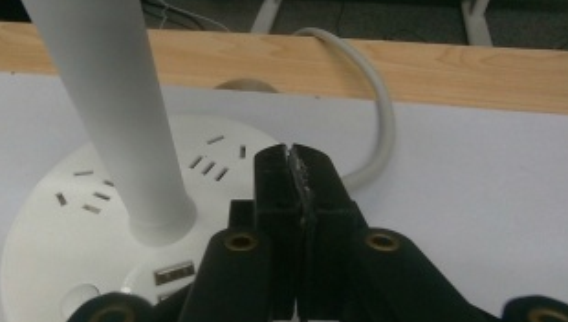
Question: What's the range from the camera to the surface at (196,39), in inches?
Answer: Its depth is about 12.4 in.

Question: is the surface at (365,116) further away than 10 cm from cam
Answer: yes

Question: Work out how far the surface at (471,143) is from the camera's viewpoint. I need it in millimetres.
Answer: It's 212 mm away.

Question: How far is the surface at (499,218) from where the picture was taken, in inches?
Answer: Looks like 7.2 in.

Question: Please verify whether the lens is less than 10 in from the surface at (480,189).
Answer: yes

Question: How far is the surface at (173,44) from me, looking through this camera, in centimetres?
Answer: Looks like 31.1 cm.

